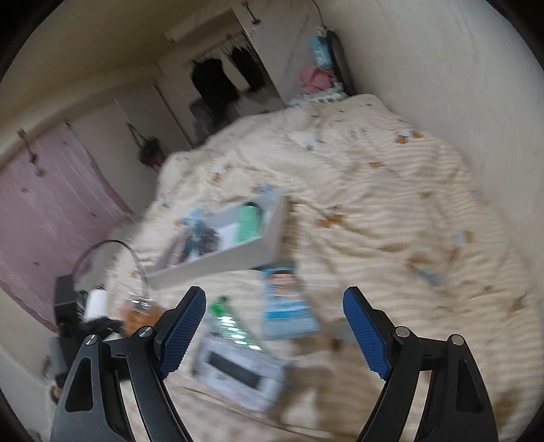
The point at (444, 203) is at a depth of 11 in.
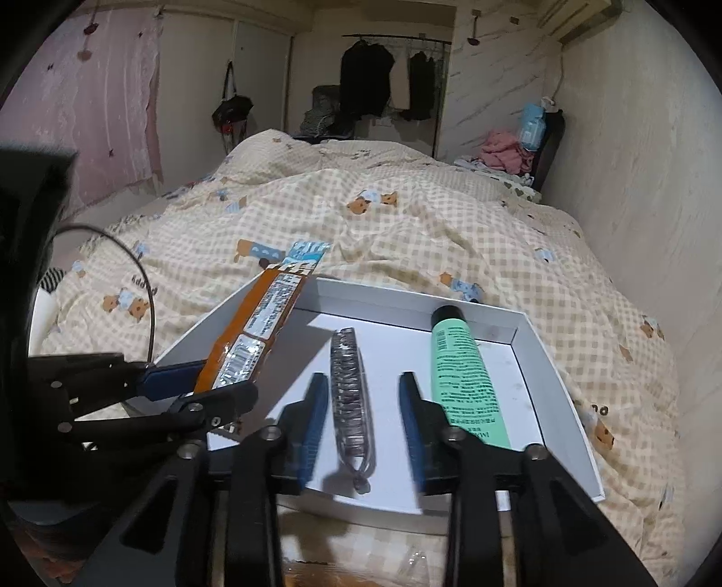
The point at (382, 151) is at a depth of 39 in.
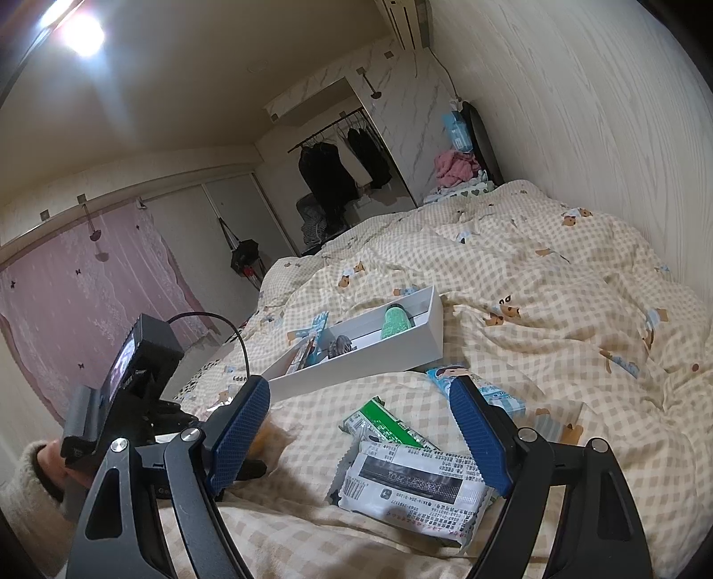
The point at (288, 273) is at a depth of 45 in.
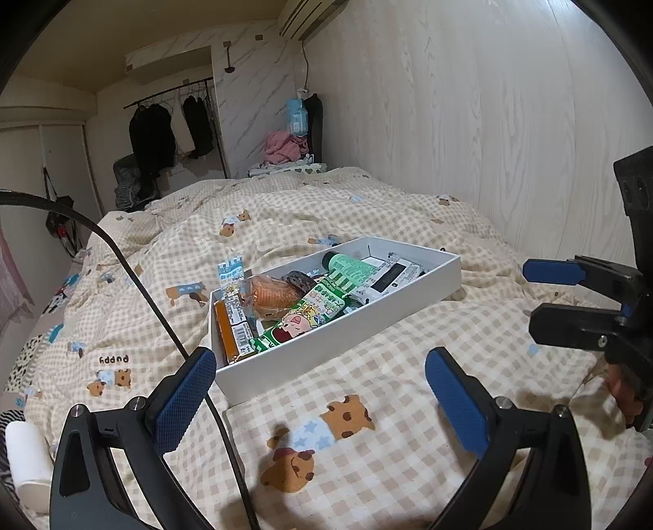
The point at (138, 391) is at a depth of 9 in.
